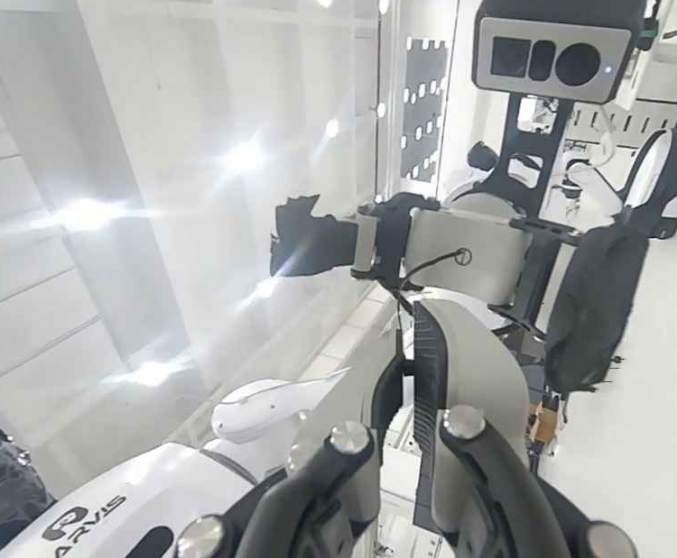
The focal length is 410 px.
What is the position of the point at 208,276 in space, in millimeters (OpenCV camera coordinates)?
(-1747, 20, 6044)

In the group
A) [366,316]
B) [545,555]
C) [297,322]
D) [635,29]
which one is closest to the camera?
[545,555]

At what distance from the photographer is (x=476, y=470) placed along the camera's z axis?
73mm

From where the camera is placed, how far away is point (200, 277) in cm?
593.7

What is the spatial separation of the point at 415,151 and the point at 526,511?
354.71 inches

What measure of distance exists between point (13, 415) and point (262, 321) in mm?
3231

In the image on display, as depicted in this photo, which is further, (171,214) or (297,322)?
(297,322)

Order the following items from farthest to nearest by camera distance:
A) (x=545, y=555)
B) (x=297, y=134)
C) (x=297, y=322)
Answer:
1. (x=297, y=322)
2. (x=297, y=134)
3. (x=545, y=555)

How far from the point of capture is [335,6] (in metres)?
7.023

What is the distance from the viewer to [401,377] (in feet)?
0.368

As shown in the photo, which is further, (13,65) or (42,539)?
(13,65)

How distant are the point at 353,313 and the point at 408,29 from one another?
5716 millimetres

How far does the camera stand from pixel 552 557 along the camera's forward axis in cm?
5.4

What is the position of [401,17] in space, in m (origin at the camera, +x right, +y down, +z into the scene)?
(1.300, -4.903, 8.205)

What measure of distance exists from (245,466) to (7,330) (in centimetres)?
490.8

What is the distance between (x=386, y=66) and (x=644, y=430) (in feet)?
26.067

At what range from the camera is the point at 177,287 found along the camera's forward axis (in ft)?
18.743

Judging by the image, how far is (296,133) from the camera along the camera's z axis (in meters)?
6.845

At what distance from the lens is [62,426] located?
16.065 ft

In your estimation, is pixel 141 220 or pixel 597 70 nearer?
pixel 597 70

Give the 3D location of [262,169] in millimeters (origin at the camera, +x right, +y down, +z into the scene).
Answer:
(-1041, -1565, 6450)

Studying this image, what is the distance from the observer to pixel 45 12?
4.402m

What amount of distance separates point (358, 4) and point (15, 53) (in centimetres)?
520.9
